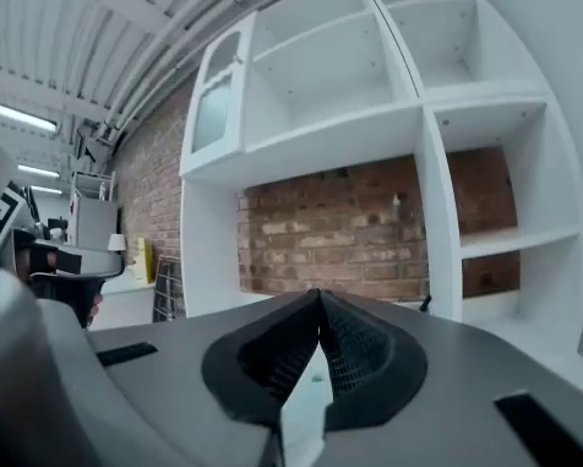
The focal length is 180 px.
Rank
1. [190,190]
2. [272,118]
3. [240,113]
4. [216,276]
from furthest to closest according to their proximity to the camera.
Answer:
[216,276], [190,190], [272,118], [240,113]

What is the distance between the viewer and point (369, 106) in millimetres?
474

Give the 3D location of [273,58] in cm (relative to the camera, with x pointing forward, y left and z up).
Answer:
(40.8, 7.4, 51.6)

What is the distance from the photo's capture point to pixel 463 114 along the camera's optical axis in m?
0.195

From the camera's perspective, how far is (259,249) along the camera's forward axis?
2.628 feet

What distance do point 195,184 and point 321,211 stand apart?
45.8 cm

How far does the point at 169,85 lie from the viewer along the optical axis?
135.0cm

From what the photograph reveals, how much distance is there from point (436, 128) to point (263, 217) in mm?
679

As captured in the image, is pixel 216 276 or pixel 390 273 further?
pixel 216 276

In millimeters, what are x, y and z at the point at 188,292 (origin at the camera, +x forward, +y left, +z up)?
(577, 338, -197)

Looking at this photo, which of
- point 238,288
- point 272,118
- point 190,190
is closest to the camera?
point 272,118

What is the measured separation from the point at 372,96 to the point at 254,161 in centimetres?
44.7

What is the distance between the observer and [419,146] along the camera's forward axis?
31.5 centimetres

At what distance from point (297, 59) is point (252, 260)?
0.777 metres

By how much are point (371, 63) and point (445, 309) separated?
27.60 inches

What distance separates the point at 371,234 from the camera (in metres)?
0.566

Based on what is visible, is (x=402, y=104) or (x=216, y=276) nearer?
(x=402, y=104)

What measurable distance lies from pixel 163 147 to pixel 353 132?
168.7cm

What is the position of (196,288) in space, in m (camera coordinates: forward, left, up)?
(0.606, 0.321, -0.191)

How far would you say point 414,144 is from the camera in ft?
1.177

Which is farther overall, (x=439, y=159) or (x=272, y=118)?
(x=272, y=118)

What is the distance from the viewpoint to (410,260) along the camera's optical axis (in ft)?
1.661

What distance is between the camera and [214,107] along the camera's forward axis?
0.487 m
